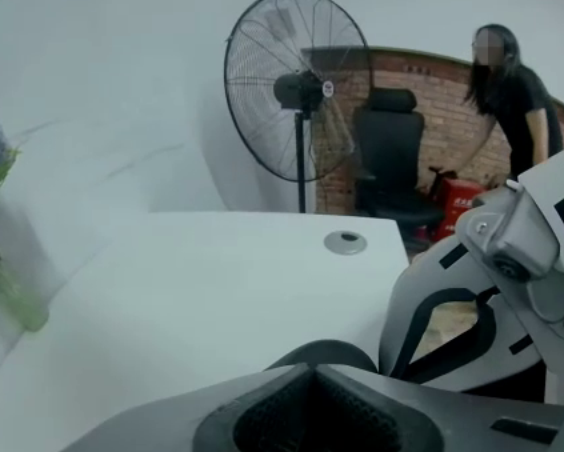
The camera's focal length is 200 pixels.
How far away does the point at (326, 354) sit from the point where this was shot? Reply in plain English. From where the picture was taken, the point at (326, 354) is about 4.6 inches away.
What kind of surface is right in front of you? A white tabletop
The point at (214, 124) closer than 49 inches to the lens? Yes
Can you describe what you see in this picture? My gripper is over a mostly bare white table, with a large black fan, a black office chair, a brick wall and a person with long dark hair leaning over in the background.
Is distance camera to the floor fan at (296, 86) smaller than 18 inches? No
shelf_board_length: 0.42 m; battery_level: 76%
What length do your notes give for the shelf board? 0.42 m
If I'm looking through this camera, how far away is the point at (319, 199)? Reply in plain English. Measured from the camera, the point at (319, 199) is 71.7 inches away.
